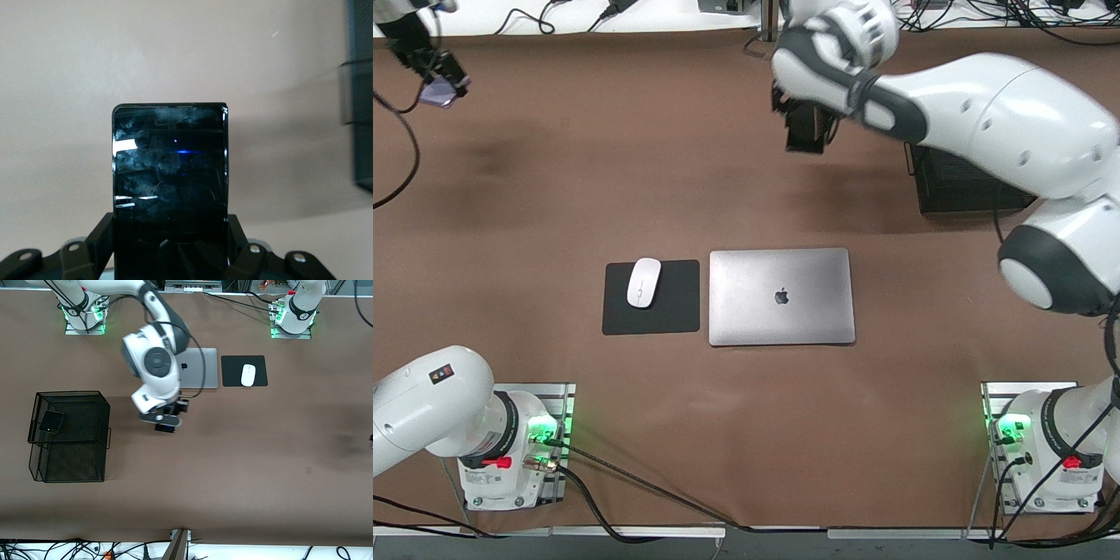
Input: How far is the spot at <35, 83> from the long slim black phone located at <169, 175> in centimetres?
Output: 28.4 cm.
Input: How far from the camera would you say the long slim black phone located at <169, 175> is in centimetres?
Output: 14.4 cm.
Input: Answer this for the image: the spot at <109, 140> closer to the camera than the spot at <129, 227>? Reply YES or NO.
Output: NO.
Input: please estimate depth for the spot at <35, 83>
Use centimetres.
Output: 31.4 cm.
